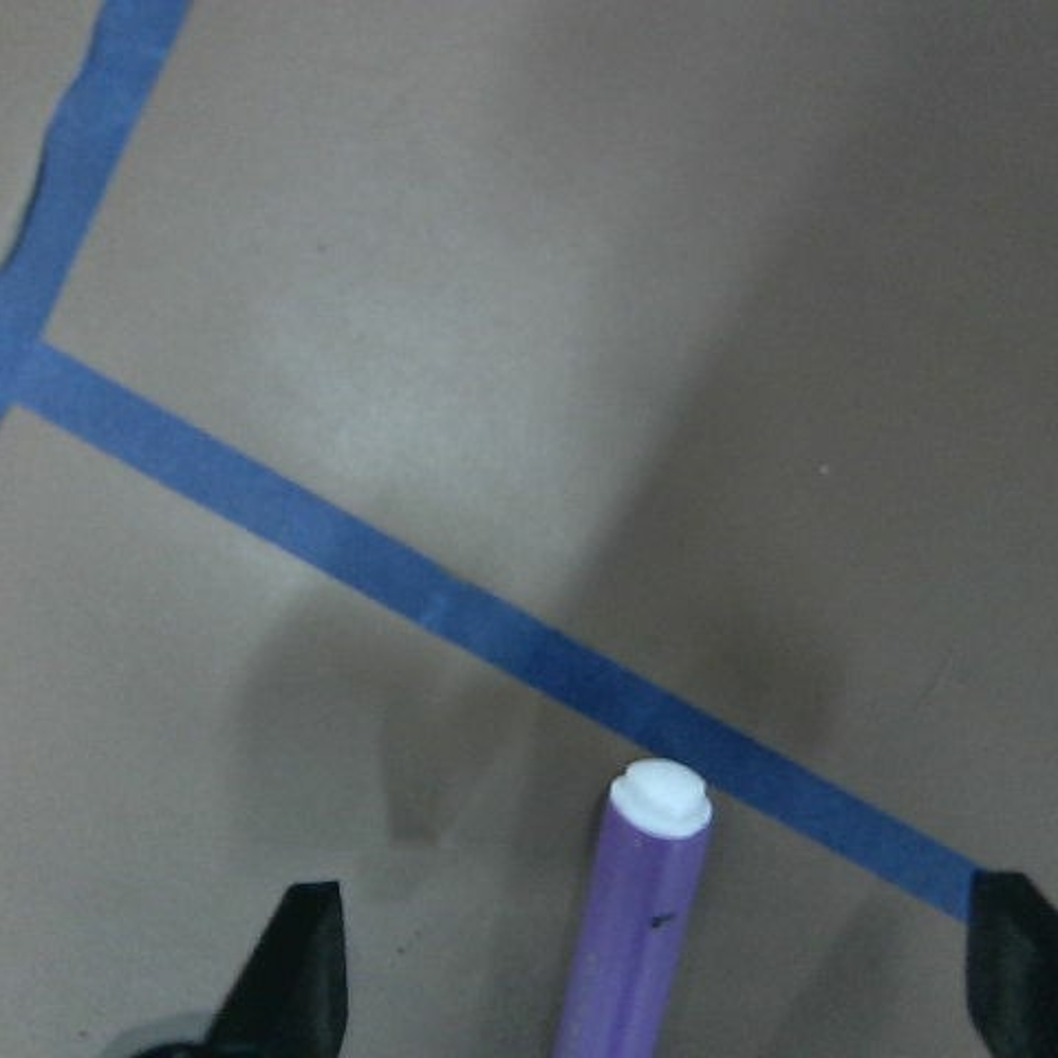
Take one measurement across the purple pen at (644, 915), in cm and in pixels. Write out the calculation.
Real size ≈ 1.5 cm
Opposite edges: (585, 903), (686, 924)
Apparent size = √((686 - 585)² + (924 - 903)²) = 103 px
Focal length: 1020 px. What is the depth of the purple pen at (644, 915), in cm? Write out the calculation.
Depth = focal length × real size / apparent size = 1020 × 1.5 / 103 = 14.9 cm
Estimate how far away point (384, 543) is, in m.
0.150
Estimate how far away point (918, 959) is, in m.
0.167
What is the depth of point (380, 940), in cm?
16.7
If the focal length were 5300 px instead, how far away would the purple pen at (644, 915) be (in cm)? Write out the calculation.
Depth = focal length × real size / apparent size = 5300 × 1.5 / 103 = 77.2 cm
